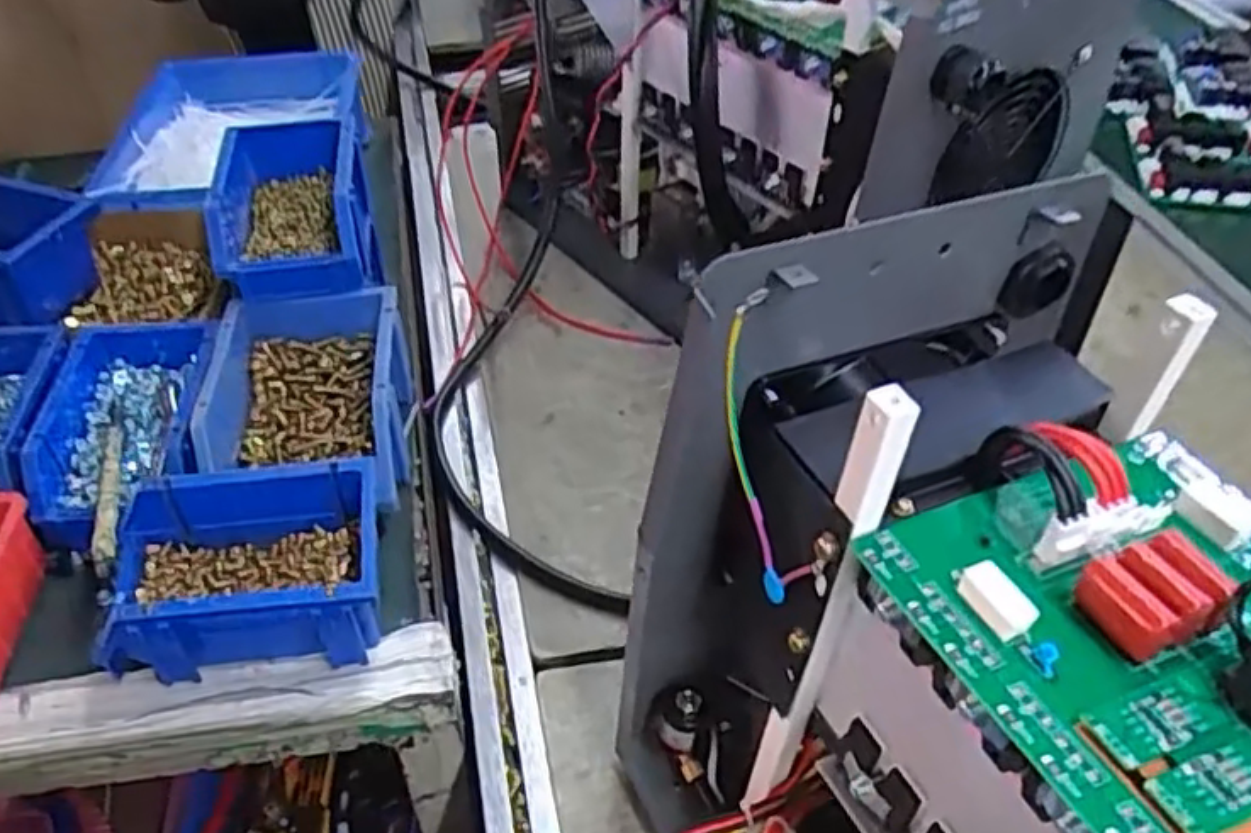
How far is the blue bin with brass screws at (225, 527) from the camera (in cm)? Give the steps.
Edge pixels: (113, 580), (380, 580)
True span ~ 15.5 cm
Span in the image = 380 - 113 = 267 px
Focal length ~ 960 px
Distance = focal length * true span / span in the image = 960 * 15.5 / 267 = 55.7 cm
